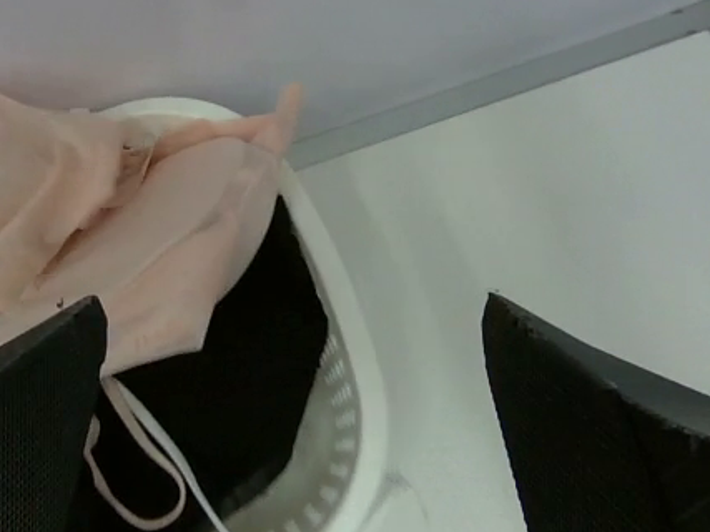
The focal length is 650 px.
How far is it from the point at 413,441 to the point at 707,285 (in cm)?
19.1

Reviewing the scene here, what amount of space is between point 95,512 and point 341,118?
262 millimetres

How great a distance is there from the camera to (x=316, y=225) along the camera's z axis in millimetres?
299

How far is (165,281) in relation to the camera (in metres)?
0.263

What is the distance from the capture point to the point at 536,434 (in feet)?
0.395

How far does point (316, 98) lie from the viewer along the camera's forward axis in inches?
14.83

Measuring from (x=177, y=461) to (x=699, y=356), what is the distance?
28.3cm

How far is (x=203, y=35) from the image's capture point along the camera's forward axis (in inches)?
11.52

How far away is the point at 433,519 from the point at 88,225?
0.747 feet

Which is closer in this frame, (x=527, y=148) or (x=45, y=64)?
(x=45, y=64)

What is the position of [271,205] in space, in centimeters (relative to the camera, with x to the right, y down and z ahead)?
(-3.7, -2.7, 28.4)

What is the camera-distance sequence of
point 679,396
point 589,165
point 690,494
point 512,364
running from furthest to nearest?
point 589,165
point 512,364
point 679,396
point 690,494

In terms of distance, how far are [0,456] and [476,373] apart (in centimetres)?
30.1

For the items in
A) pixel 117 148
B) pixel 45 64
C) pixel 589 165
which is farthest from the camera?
pixel 589 165

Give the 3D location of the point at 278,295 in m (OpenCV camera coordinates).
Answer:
(-0.036, 0.013, 0.305)

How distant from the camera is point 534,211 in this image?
0.399 meters

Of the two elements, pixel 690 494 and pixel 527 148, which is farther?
pixel 527 148

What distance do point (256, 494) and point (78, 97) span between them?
0.663 ft

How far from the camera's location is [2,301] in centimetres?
29.0

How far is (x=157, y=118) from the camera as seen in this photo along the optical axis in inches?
12.58

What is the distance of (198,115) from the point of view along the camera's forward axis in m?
0.319

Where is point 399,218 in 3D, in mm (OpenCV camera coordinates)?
(27, -29, 398)

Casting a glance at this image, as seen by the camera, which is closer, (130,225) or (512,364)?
(512,364)
